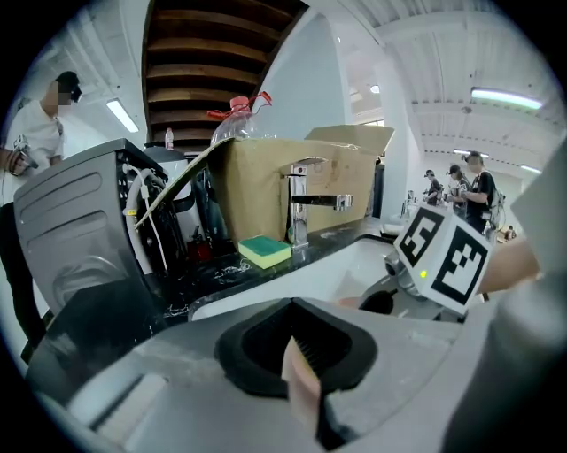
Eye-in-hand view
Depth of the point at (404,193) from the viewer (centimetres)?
The depth is 103.9 centimetres.
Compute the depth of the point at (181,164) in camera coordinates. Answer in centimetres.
It's roughly 79.8 centimetres from the lens.
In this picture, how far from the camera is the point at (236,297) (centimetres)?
It's 17.7 centimetres away.
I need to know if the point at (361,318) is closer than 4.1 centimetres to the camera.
No
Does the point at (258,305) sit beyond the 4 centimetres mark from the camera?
Yes
